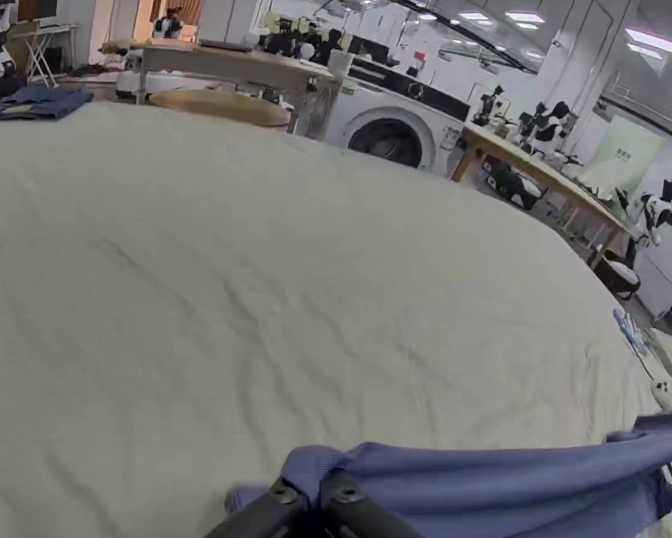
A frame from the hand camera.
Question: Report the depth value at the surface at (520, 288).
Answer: 631 mm

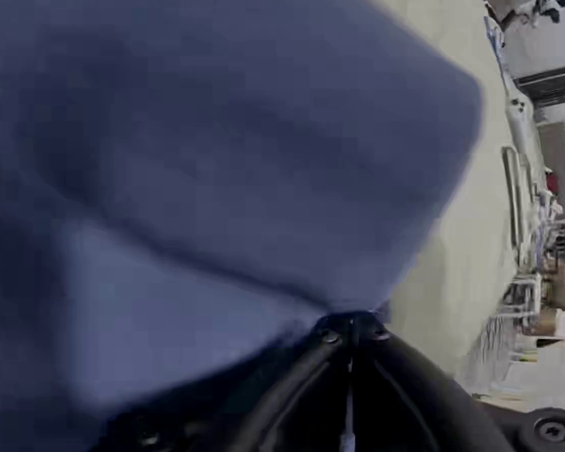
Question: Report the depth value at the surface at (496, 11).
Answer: 2311 mm

